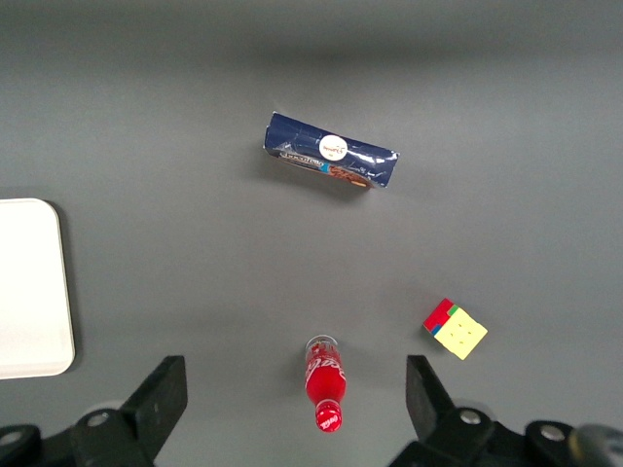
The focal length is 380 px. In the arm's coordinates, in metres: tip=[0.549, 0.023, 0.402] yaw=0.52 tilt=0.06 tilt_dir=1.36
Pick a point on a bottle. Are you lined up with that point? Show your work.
Bottle: at (325, 379)
Spot straight below the gripper: (299, 247)
Offset right in the image ≈ 0.030 m
Offset up in the image ≈ -0.151 m
Image right, in the arm's axes = (cos(yaw), sin(yaw)) = (cos(0.52), sin(0.52)) = (0.868, 0.497)
Image up, in the arm's axes = (-sin(yaw), cos(yaw)) = (-0.497, 0.868)
Move = offset right × image right + offset up × image up = 0.030 × (0.868, 0.497) + (-0.151) × (-0.497, 0.868) = (0.101, -0.116) m
New position = tip + move = (0.549, 0.023) + (0.101, -0.116) = (0.650, -0.093) m
Distance to move = √(0.101² + (-0.116)²) = 0.154 m
Lined up (within 0.02 m)? 0.154 ≥ 0.02, so no
